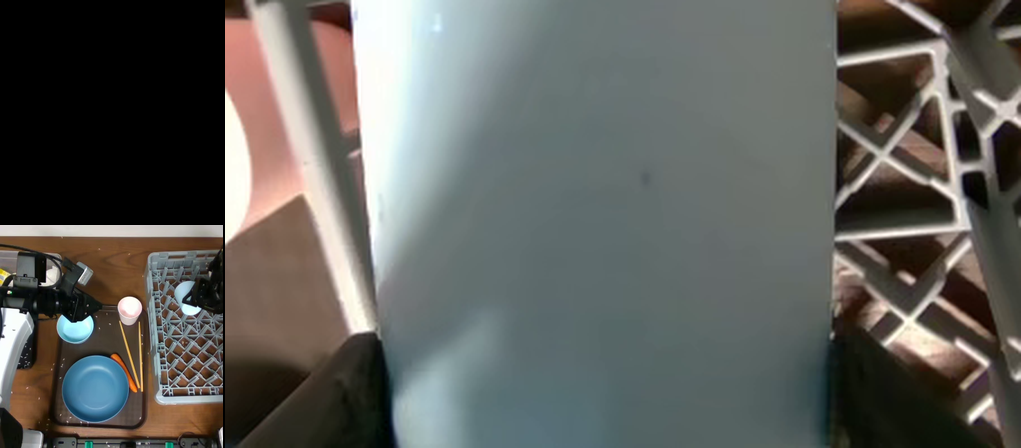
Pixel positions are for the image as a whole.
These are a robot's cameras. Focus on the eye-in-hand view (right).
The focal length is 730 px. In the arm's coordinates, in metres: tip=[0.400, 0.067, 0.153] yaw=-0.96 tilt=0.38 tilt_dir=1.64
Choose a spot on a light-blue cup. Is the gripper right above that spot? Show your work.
Light-blue cup: pixel (594, 129)
Going straight down, the gripper lands at: (619, 392)
Error right in the image ≈ 0.003 m
Error up in the image ≈ 0.039 m
Image right, in the arm's axes = (cos(yaw), sin(yaw)) = (cos(-0.96), sin(-0.96)) = (0.574, -0.819)
Image up, in the arm's axes = (-sin(yaw), cos(yaw)) = (0.819, 0.574)
Move = error right * image right + error up * image up = 0.003 * (0.574, -0.819) + 0.039 * (0.819, 0.574) = (0.034, 0.020) m
Target = tip + move = (0.400, 0.067) + (0.034, 0.020) = (0.434, 0.087) m
Length of the move = sqrt(0.034^2 + 0.020^2) = 0.039 m
Lined up (within 0.02 m)? 0.039 >= 0.02, so no
